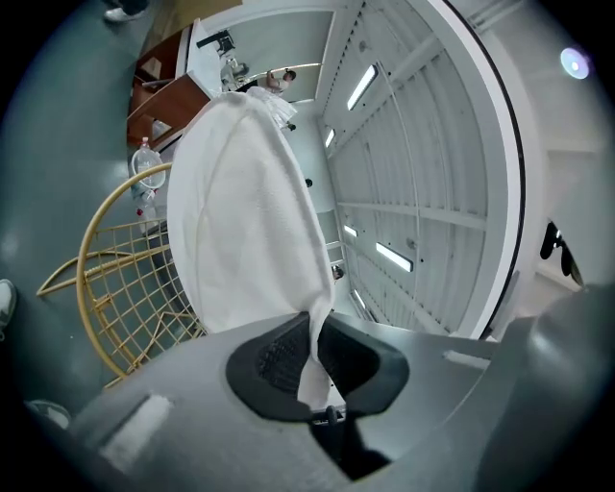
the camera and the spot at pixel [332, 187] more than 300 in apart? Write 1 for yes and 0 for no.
0

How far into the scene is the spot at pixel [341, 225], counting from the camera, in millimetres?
Approximately 5616 mm

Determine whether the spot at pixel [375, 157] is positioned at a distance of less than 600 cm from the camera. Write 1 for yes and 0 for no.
1

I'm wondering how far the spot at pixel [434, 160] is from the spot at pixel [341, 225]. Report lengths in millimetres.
Approximately 4219 mm

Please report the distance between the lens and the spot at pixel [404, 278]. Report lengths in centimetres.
Approximately 247.5 cm

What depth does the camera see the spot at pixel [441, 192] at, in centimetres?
Approximately 146.4 cm

